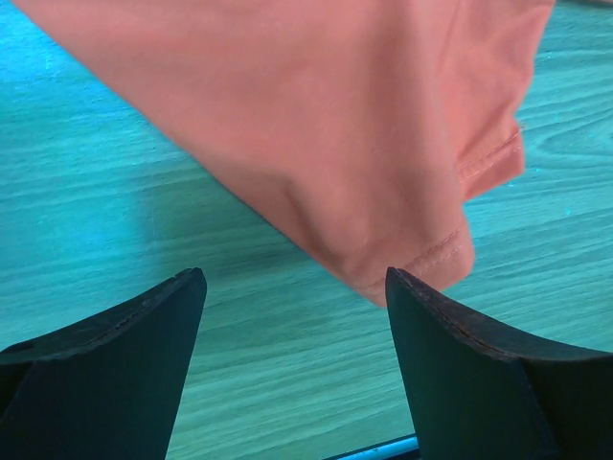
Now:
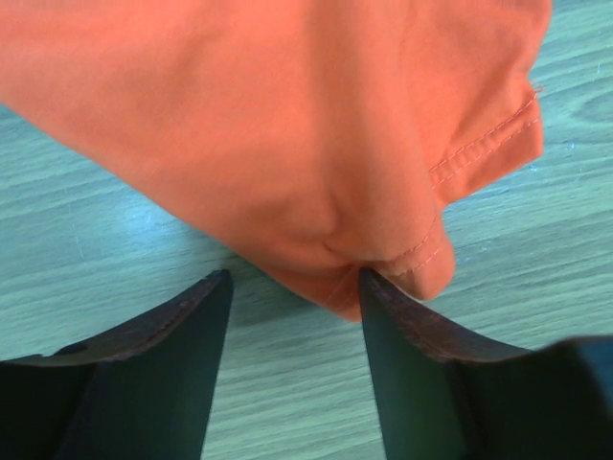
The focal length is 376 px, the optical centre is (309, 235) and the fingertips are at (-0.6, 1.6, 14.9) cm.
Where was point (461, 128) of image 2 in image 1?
[466, 149]
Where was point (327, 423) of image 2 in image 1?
[336, 398]
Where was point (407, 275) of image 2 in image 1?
[429, 269]
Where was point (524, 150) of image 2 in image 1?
[510, 169]
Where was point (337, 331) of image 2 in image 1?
[356, 312]
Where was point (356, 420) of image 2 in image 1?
[361, 395]
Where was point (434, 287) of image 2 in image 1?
[450, 279]
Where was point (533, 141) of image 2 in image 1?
[517, 163]
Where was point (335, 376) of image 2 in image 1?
[349, 353]
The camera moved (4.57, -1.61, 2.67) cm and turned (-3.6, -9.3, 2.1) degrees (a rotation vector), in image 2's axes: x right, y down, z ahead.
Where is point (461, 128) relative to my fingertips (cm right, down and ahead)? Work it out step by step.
In image 1: (466, 149)
Lens distortion: small
With the camera's turn undone = (466, 149) rotated by (3.6, 9.3, -2.1) degrees = (543, 107)
Parallax in x = 543 - 461 = 82 px
Pixels from centre = 543 - 309 = 234 px
Depth = (focal length * move right - pixels from centre * move ahead) / parallax = (376 * 4.57 - 234 * 2.67) / 82 = (1718.32 - 624.78) / 82 = 1093.54 / 82 = 13.3 cm
Right of the camera = (x - centre x) * depth / focal length = (461 - 309) * 13.3 / 376 = 5.4 cm
Down from the camera = (y - centre y) * depth / focal length = (128 - 235) * 13.3 / 376 = -3.8 cm
From the fingertips = (right, down, depth) - fingertips = (5.4, -3.8, 13.3) - (-0.6, 1.6, 14.9) = (6.0, -5.4, -1.6) cm
Between the fingers? no
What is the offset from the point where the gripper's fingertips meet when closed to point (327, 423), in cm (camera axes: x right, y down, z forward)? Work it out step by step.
In image 1: (336, 398)
Lens distortion: small
With the camera's turn undone = (336, 398) rotated by (3.6, 9.3, -2.1) degrees = (403, 372)
Parallax in x = 403 - 327 = 76 px
Pixels from centre = 403 - 309 = 94 px
Depth = (focal length * move right - pixels from centre * move ahead) / parallax = (376 * 4.57 - 94 * 2.67) / 76 = (1718.32 - 250.98) / 76 = 1467.34 / 76 = 19.3 cm
Right of the camera = (x - centre x) * depth / focal length = (327 - 309) * 19.3 / 376 = 0.9 cm
Down from the camera = (y - centre y) * depth / focal length = (423 - 235) * 19.3 / 376 = 9.7 cm
From the fingertips = (right, down, depth) - fingertips = (0.9, 9.7, 19.3) - (-0.6, 1.6, 14.9) = (1.5, 8.1, 4.4) cm
Between the fingers? no
